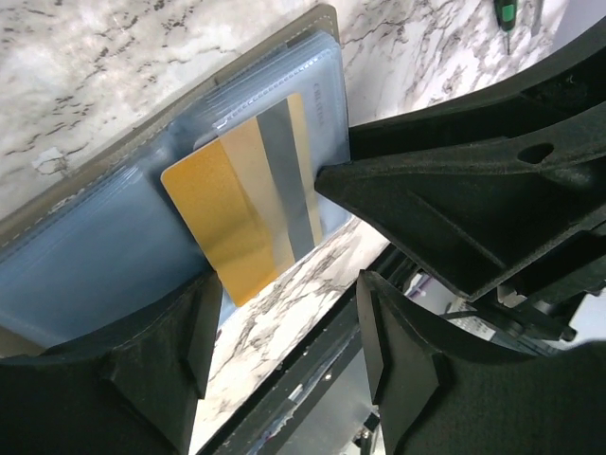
end effector approach distance the gold credit card: 1.4 cm.
end effector lateral offset to the gold credit card: Left by 1.6 cm.
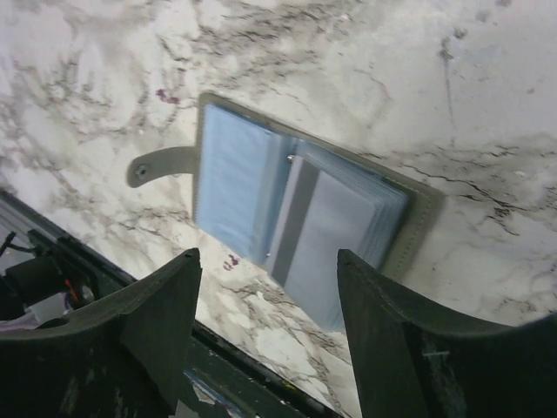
end effector approach distance the card holder at (273,185): 6.2 cm.
